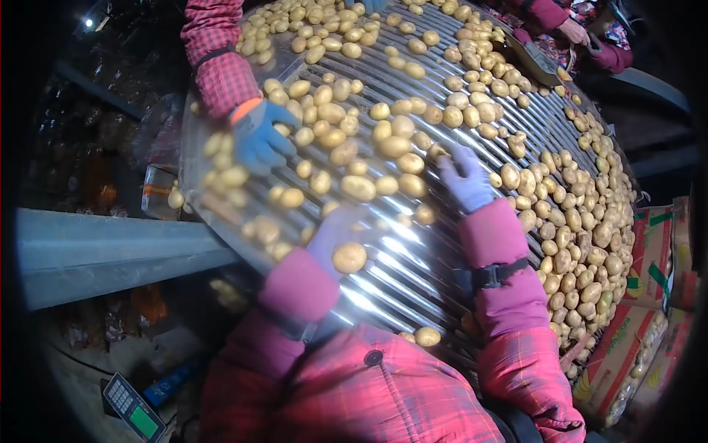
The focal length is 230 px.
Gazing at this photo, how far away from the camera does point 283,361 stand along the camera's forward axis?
0.25m

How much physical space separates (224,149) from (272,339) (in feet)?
1.26

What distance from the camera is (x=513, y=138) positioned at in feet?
1.33

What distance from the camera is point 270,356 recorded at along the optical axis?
24.2 cm

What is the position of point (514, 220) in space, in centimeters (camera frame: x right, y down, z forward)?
(20.9, 0.0, 26.0)

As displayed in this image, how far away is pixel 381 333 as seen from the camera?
24.3 centimetres

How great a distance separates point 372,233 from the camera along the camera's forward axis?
407mm

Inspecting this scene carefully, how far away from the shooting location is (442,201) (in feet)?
1.36

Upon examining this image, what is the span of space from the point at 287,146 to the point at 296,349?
1.121ft

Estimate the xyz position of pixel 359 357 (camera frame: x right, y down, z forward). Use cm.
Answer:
(-0.3, 14.5, 20.8)

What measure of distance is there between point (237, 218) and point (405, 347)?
356 millimetres

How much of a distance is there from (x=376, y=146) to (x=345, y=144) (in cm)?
5.8

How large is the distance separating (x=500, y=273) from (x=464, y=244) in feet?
0.23

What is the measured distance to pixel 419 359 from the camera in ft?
0.65

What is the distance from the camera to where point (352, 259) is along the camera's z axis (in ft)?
1.06

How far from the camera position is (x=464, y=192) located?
0.29 meters

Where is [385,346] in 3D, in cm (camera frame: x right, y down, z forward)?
(2.5, 13.6, 21.8)

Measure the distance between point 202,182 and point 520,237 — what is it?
22.50 inches
